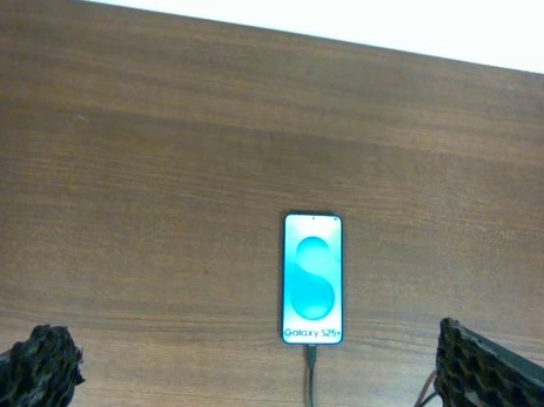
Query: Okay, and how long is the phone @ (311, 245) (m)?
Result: 0.161 meters.
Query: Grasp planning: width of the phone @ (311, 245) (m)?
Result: 0.074 meters.
